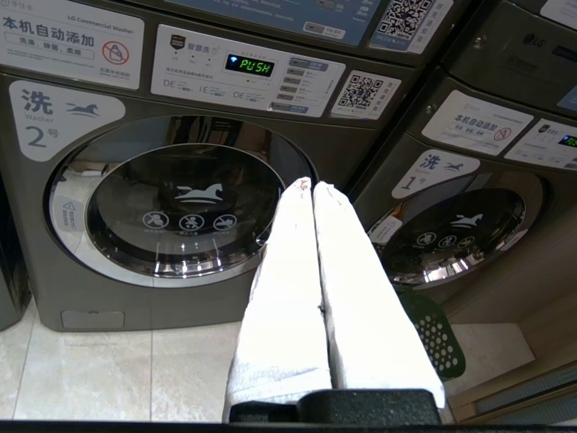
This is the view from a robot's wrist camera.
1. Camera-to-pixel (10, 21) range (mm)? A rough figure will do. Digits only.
455
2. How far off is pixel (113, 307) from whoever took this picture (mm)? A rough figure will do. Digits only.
1033
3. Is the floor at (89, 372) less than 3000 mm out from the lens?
Yes.
